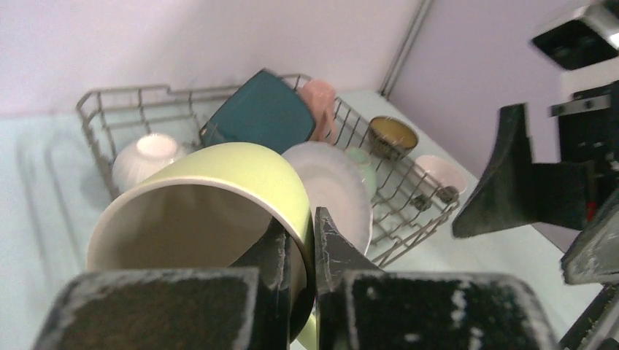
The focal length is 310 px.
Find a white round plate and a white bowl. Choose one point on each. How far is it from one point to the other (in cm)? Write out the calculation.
White round plate: at (328, 171), depth ≈ 39.6 cm
White bowl: at (155, 151), depth ≈ 43.1 cm
Gap in the image plane ≈ 23.7 cm
Depth gap = 43.1 - 39.6 = 3.5 cm
Total distance = √(gap in the image plane² + depth gap²) = √(23.7² + 3.5²) = 24.0 cm
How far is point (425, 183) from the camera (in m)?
0.557
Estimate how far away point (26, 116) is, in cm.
51.6
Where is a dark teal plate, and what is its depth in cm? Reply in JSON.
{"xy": [263, 117], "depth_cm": 51.6}
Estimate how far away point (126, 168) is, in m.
0.414
